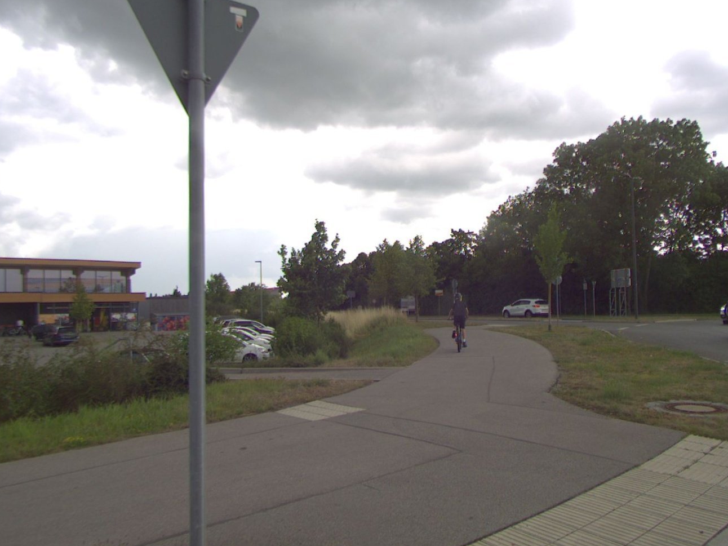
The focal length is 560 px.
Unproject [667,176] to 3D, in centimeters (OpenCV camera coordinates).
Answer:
(2269, -690, 4161)

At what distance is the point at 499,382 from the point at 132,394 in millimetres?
6499

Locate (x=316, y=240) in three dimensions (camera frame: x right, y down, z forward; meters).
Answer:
(-2.01, -1.32, 24.35)

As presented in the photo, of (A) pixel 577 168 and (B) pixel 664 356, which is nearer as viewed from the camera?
(B) pixel 664 356

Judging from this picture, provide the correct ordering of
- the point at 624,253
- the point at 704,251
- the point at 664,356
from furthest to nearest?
the point at 704,251 > the point at 624,253 > the point at 664,356

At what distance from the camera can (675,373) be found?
9.33m

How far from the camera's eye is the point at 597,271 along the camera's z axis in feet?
151

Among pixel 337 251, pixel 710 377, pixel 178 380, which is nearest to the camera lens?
pixel 710 377

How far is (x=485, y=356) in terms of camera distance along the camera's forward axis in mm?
13304

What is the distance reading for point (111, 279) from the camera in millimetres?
69718

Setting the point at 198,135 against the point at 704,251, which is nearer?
the point at 198,135

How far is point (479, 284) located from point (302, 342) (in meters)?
50.1

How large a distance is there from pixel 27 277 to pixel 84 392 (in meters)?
63.4

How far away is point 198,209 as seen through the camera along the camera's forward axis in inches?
85.8

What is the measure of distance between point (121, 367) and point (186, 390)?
4.08ft

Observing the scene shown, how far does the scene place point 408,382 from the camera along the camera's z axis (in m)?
9.61

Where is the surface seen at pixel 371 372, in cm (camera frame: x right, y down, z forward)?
(16, 195, 1140)

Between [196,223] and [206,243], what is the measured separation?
0.27 ft

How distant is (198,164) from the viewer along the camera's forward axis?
86.3 inches

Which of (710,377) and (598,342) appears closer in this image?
(710,377)

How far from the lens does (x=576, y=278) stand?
5308 centimetres

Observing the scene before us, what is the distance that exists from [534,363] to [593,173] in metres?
39.2

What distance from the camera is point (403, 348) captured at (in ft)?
46.9
